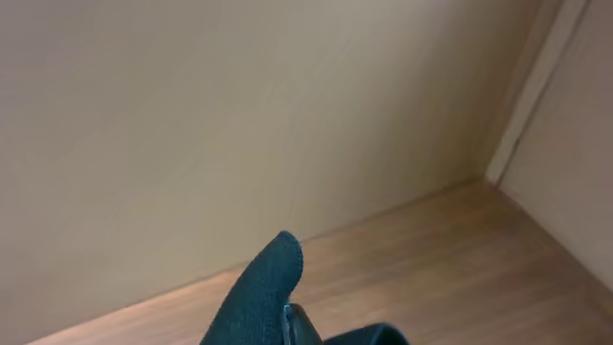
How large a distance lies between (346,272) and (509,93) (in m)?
0.416

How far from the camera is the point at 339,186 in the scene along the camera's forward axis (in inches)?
27.49

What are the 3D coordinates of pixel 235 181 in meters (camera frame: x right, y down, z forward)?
(-0.107, 0.013, 0.596)

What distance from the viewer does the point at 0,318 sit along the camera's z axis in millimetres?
593

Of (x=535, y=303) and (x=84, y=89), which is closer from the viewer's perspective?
(x=84, y=89)

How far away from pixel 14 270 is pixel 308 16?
1.752ft

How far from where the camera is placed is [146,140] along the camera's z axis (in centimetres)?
49.1

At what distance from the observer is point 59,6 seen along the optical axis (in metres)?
0.358

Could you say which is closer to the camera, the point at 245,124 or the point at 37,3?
the point at 37,3

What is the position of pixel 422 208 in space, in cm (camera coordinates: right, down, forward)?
(22.7, 7.1, 80.9)

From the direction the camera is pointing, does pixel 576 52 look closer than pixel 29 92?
No

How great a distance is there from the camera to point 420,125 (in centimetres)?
67.3

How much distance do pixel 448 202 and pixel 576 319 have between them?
0.279 m

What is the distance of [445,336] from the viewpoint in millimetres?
623

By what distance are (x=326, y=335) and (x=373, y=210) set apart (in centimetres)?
26.1

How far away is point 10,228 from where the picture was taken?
495 mm

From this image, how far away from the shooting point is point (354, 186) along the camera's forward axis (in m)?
0.714

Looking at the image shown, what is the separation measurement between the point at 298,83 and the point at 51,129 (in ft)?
0.982

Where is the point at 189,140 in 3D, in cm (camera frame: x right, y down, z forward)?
(-15.3, -4.2, 51.7)

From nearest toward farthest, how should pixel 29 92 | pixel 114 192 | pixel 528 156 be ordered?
pixel 29 92 < pixel 114 192 < pixel 528 156

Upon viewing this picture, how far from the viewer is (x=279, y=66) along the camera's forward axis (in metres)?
0.495

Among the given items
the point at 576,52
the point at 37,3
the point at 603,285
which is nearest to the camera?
the point at 37,3

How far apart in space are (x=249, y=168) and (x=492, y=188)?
1.715 feet
